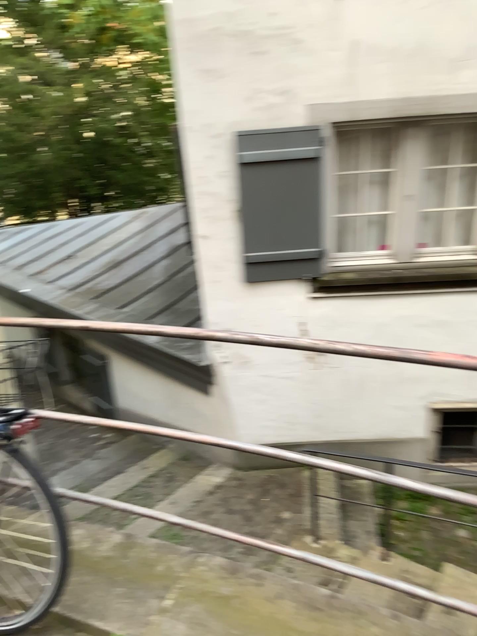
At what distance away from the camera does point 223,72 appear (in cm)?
386

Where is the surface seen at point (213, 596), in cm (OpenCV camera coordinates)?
(-8, 90, 169)

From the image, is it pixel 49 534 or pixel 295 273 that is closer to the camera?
pixel 49 534

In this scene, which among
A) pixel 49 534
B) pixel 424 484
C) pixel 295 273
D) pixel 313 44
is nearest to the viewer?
pixel 424 484

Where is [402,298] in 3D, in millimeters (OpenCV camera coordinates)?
(1396, -154, 4512)

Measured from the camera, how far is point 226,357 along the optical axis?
15.8ft

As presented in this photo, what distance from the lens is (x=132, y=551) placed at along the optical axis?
1.93 metres

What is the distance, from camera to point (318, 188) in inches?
163

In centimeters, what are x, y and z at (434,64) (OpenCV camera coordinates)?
(142, -183, 384)

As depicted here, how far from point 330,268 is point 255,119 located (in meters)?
1.36

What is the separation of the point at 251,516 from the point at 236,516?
4.9 inches

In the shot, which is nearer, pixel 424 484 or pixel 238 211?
pixel 424 484

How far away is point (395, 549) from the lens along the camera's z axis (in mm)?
3830

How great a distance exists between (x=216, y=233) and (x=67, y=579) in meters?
2.97

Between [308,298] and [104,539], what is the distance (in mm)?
2931

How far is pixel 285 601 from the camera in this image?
1642mm

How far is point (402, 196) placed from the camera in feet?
14.3

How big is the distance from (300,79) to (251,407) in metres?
2.82

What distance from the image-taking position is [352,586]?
1.58 m

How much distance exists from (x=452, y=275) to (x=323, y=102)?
1.81m

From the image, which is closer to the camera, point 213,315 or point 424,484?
point 424,484

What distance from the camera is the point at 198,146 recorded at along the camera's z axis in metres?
4.05

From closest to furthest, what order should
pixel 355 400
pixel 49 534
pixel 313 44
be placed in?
pixel 49 534
pixel 313 44
pixel 355 400
